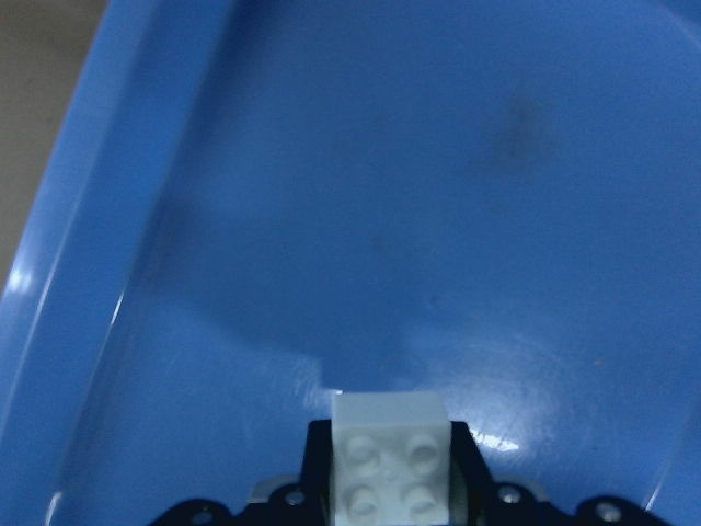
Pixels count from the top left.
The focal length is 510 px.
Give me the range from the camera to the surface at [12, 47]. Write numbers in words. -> One hundred eighty-four millimetres
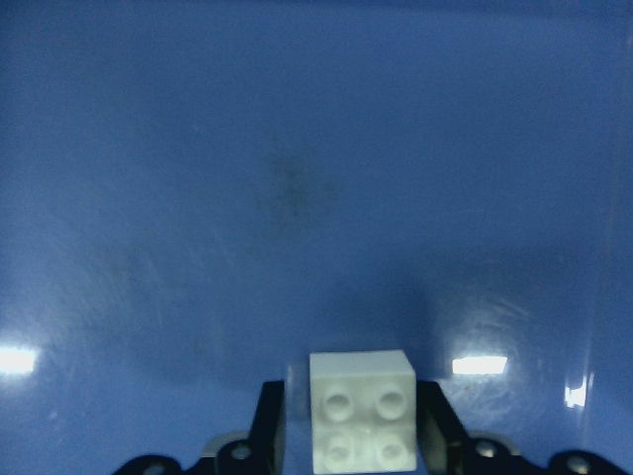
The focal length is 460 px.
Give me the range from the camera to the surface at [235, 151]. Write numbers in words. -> One hundred fifty-three millimetres
